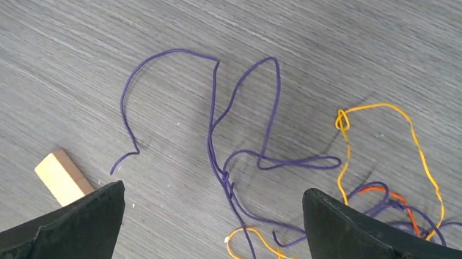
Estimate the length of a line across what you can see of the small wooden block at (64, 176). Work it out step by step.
Real size ≈ 2.8 cm
Opposite edges: (49, 189), (76, 168)
Size in pixels = √((76 - 49)² + (189 - 168)²) = 34 px
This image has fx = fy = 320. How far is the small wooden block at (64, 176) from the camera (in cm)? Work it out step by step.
Depth = focal length · real size / size in pixels = 320 · 2.8 / 34 = 26.4 cm
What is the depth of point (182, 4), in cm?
22.1
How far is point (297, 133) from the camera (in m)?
0.22
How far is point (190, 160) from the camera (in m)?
0.24
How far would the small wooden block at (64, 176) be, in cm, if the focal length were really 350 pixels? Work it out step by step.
Depth = focal length · real size / size in pixels = 350 · 2.8 / 34 = 28.8 cm
